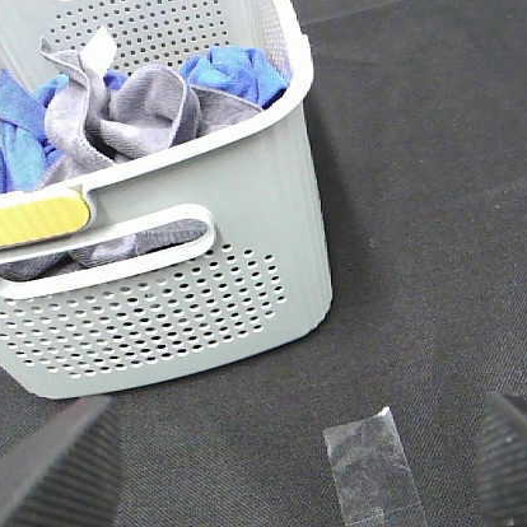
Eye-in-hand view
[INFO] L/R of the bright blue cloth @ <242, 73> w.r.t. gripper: left
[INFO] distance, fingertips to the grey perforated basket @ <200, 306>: 26.0 centimeters
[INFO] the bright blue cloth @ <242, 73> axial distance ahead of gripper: 43.9 centimeters
